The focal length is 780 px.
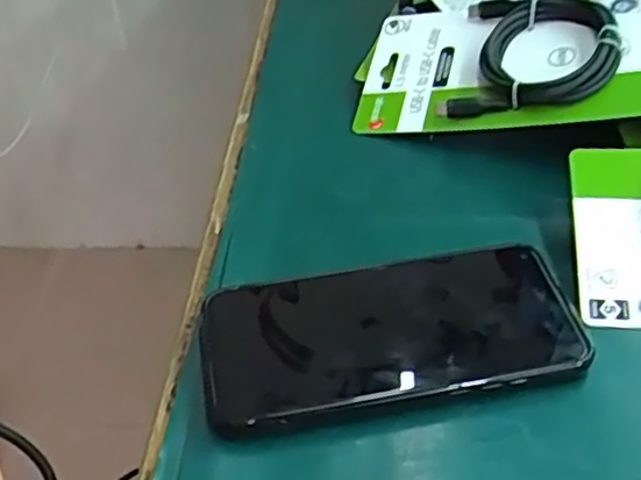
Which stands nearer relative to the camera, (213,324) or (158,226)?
(213,324)

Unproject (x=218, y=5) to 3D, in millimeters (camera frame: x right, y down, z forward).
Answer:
(-151, -347, 1172)

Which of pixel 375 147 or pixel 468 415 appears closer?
pixel 468 415

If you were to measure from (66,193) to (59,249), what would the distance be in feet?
0.53

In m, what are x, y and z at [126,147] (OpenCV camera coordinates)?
(-0.344, -0.164, 1.395)

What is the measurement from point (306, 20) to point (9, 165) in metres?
0.78

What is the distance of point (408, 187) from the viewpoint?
17.79 inches

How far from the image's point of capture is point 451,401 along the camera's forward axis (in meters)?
0.31

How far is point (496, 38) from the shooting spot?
1.556 feet

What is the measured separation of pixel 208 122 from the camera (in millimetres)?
1327

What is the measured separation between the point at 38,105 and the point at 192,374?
111.8 centimetres

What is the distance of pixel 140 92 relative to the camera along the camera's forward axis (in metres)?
1.32

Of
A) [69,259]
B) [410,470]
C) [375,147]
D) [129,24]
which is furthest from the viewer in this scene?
[69,259]

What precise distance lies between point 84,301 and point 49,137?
36.4 cm

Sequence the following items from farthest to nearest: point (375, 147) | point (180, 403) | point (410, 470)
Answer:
point (375, 147) → point (180, 403) → point (410, 470)

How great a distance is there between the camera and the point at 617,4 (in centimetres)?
46.2

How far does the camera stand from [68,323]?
1582 millimetres

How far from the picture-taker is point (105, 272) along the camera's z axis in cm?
156.6

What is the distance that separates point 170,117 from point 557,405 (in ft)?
3.69

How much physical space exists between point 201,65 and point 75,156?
30.9 cm

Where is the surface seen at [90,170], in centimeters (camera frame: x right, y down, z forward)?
(-41.6, -12.6, 142.3)

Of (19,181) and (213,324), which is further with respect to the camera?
(19,181)

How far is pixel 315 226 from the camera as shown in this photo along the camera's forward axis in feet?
1.59
